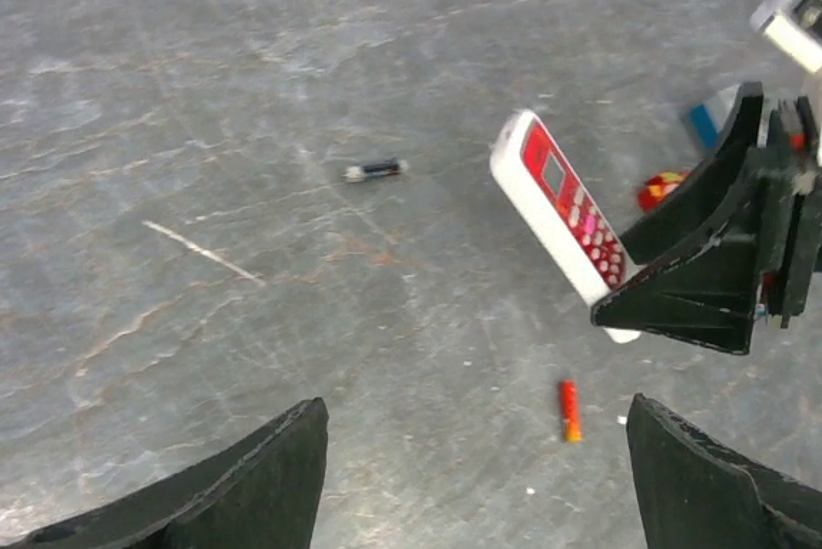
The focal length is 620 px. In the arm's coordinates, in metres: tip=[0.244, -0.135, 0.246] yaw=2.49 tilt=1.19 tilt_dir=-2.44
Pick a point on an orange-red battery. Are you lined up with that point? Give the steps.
Orange-red battery: at (572, 423)
Going straight down, the gripper lands at: (286, 460)
Error right in the image ≈ 0.196 m
Error up in the image ≈ 0.030 m
Image right, in the arm's axes = (cos(yaw), sin(yaw)) = (cos(2.49), sin(2.49)) = (-0.795, 0.606)
Image up, in the arm's axes = (-sin(yaw), cos(yaw)) = (-0.606, -0.795)
Move = error right · image right + error up · image up = 0.196 · (-0.795, 0.606) + 0.030 · (-0.606, -0.795) = (-0.174, 0.095) m
Goal = tip + move = (0.244, -0.135) + (-0.174, 0.095) = (0.070, -0.040) m
Length of the move = √((-0.174)² + 0.095²) = 0.198 m
Lined up (within 0.02 m)? 0.198 ≥ 0.02, so no
